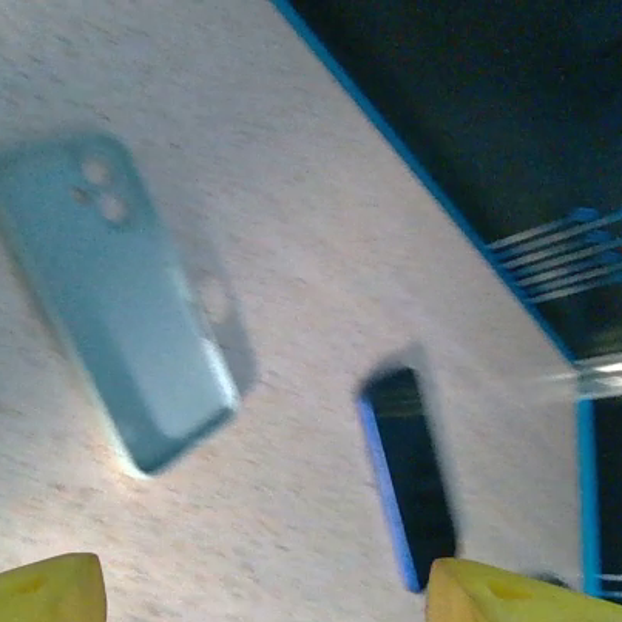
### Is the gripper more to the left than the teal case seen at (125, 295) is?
No

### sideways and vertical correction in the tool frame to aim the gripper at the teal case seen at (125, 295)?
To center the teal case seen at (125, 295) on the tool axis, the gripper moves 6.5 centimetres left and 2.3 centimetres down.

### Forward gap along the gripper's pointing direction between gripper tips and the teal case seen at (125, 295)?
Along the gripper's pointing direction, the teal case seen at (125, 295) lies ahead of the fingertips by 19.6 centimetres.

